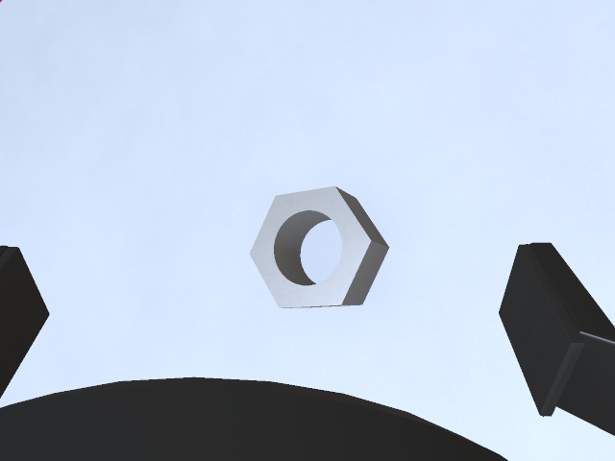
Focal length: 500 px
Distance from the spot at (428,322) to the nut @ (288,240)? A rough figure will do.
Answer:
46 mm.
the spot at (126,92) vs the spot at (428,322), which is further away
Answer:
The spot at (126,92).
Is the spot at (188,346) out past 110 mm from the camera? Answer yes or no.
Answer:
Yes.
What distance is the nut @ (288,240) from the camera at? A rough figure will do.
Answer:
149 mm.
What is the distance between the spot at (404,234) and the spot at (34,73), measured point to point? A rough figure will do.
Answer:
189 mm.
For the spot at (170,7) and the spot at (404,234), whose distance to the camera is larger?
Answer:
The spot at (170,7).
How far is the spot at (539,217) to the spot at (126,92)? A rough figure will do.
Answer:
159 mm.
What's the spatial distance between the spot at (188,346) and the spot at (170,7)? A rough figure will do.
Answer:
130 mm.
